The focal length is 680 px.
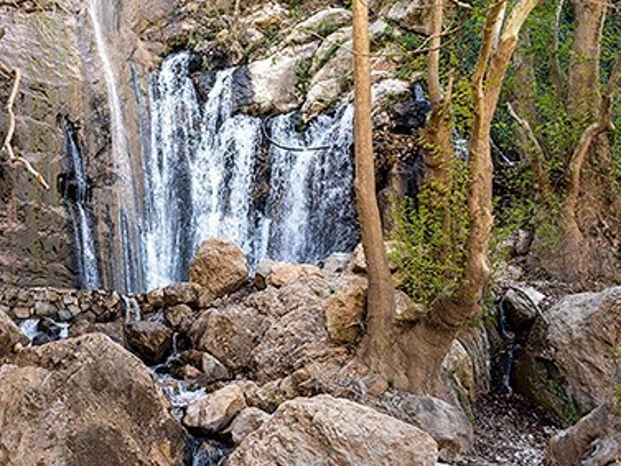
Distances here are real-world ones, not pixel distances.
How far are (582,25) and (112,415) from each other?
873cm

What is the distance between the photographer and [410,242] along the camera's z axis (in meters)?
7.56

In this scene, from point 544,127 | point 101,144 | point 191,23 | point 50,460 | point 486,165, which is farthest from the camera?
point 191,23

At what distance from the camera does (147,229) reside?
43.3ft

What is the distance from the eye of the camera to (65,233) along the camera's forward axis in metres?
12.2

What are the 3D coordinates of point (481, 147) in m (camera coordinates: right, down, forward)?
(1.54, -0.81, 6.54)

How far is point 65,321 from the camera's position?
9.54 m

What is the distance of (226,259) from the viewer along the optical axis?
10143 mm

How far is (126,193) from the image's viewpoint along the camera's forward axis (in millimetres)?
13278

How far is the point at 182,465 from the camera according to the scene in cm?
630

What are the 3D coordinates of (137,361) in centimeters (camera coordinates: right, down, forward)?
(-168, 122, 649)

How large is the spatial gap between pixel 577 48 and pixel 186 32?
28.8 feet

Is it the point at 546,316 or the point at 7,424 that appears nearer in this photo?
the point at 7,424

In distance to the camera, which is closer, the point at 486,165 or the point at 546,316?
the point at 486,165

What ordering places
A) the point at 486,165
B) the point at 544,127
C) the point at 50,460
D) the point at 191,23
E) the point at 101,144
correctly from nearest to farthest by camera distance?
the point at 50,460 < the point at 486,165 < the point at 544,127 < the point at 101,144 < the point at 191,23

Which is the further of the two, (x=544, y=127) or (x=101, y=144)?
(x=101, y=144)

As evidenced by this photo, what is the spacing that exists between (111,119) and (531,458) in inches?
392

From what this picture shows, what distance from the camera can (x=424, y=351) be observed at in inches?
302

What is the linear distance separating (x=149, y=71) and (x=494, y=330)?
970 cm

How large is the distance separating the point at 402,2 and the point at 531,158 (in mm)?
5633

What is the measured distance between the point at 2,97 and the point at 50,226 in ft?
8.64

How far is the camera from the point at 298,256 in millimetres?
12353

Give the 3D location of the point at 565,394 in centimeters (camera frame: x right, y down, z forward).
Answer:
(282, 179, 841)
